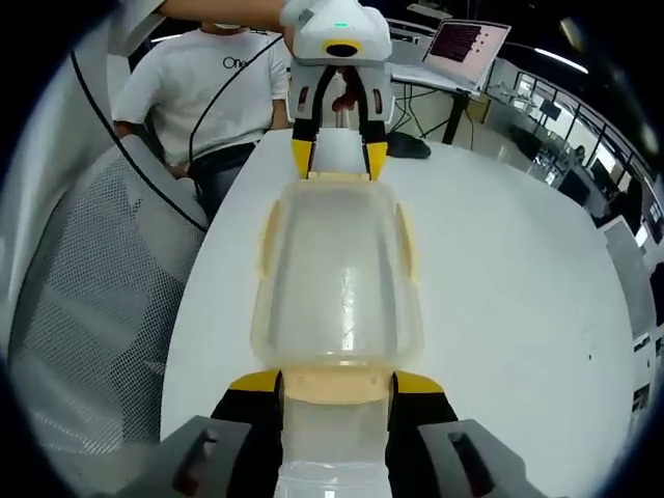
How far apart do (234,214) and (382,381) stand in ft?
0.813

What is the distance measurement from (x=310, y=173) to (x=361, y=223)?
0.240 feet

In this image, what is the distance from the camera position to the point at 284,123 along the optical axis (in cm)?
65.0

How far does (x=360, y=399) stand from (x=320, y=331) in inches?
2.42

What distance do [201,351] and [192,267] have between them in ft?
0.380

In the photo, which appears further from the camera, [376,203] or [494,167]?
[494,167]

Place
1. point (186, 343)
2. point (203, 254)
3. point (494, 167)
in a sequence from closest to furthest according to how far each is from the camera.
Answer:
point (186, 343) → point (203, 254) → point (494, 167)

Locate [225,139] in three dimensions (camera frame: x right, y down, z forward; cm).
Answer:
(-31.5, -36.9, 50.6)

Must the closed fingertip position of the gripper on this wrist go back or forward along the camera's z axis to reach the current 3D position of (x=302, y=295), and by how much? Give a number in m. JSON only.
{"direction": "forward", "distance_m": 0.057}

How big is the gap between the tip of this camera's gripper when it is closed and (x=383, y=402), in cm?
6.5

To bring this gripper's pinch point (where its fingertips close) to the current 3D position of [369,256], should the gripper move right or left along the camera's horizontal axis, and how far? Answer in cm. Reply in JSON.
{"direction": "right", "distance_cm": 2.2}

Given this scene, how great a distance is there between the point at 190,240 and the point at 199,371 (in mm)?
161

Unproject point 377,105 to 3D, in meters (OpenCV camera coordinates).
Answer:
(0.040, -0.148, 0.159)

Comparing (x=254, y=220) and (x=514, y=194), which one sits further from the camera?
(x=514, y=194)

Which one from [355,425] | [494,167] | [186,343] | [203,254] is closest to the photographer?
[355,425]

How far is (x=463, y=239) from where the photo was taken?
0.790 feet

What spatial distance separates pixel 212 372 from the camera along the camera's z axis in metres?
0.154

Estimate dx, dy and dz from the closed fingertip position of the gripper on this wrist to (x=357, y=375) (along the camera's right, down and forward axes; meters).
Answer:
(0.001, 0.003, -0.022)

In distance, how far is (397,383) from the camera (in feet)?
0.304

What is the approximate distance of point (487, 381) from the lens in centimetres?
15.0

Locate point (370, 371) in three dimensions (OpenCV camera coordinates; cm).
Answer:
(2.0, 5.7, 10.6)

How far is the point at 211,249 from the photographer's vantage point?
0.223 m

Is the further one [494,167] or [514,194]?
[494,167]

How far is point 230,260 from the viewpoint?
216 mm

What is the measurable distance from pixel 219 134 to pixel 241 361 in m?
0.631

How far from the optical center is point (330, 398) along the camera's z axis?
0.103 metres

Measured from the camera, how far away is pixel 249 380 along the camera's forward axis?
0.090 metres
